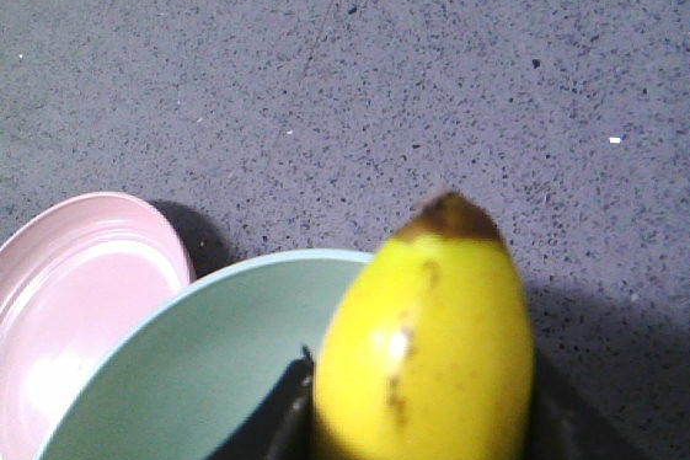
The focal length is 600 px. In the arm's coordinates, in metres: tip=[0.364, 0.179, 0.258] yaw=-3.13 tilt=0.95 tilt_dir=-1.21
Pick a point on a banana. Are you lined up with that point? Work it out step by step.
Banana: pixel (424, 373)
Where the gripper would land if lowered straight down: (401, 398)
Error right in the picture ≈ 0.019 m
Error up in the picture ≈ -0.005 m, ignoring height (the point only appears above the landing spot because of the viewpoint)
Picture right, in the arm's axes = (cos(yaw), sin(yaw)) = (cos(-3.13), sin(-3.13)) = (-1.000, -0.012)
Picture up, in the arm's axes = (-sin(yaw), cos(yaw)) = (0.012, -1.000)
Move = error right · picture right + error up · picture up = 0.019 · (-1.000, -0.012) + (-0.005) · (0.012, -1.000) = (-0.019, 0.005) m
Target = tip + move = (0.364, 0.179) + (-0.019, 0.005) = (0.345, 0.184) m
Distance to move = √((-0.019)² + 0.005²) = 0.01965 m
Lined up (within 0.02 m)? 0.01965 < 0.02, so yes
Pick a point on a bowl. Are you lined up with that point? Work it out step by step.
Bowl: pixel (185, 379)
Where the gripper would land if lowered straight down: (401, 398)
Error right in the picture ≈ -0.113 m
Error up in the picture ≈ 0.033 m
Picture right, in the arm's axes = (cos(yaw), sin(yaw)) = (cos(-3.13), sin(-3.13)) = (-1.000, -0.012)
Picture up, in the arm's axes = (-sin(yaw), cos(yaw)) = (0.012, -1.000)
Move = error right · picture right + error up · picture up = -0.113 · (-1.000, -0.012) + 0.033 · (0.012, -1.000) = (0.113, -0.032) m
Target = tip + move = (0.364, 0.179) + (0.113, -0.032) = (0.477, 0.147) m
Distance to move = √(0.113² + (-0.032)²) = 0.117 m
Lined up (within 0.02 m)? 0.117 ≥ 0.02, so no
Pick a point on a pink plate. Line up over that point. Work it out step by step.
Pink plate: pixel (100, 258)
Where the gripper would land if lowered straight down: (401, 398)
Error right in the picture ≈ -0.247 m
Error up in the picture ≈ 0.139 m
Picture right, in the arm's axes = (cos(yaw), sin(yaw)) = (cos(-3.13), sin(-3.13)) = (-1.000, -0.012)
Picture up, in the arm's axes = (-sin(yaw), cos(yaw)) = (0.012, -1.000)
Move = error right · picture right + error up · picture up = -0.247 · (-1.000, -0.012) + 0.139 · (0.012, -1.000) = (0.249, -0.136) m
Target = tip + move = (0.364, 0.179) + (0.249, -0.136) = (0.613, 0.043) m
Distance to move = √(0.249² + (-0.136)²) = 0.284 m
Lined up before moving (within 0.02 m)? 0.284 ≥ 0.02, so no
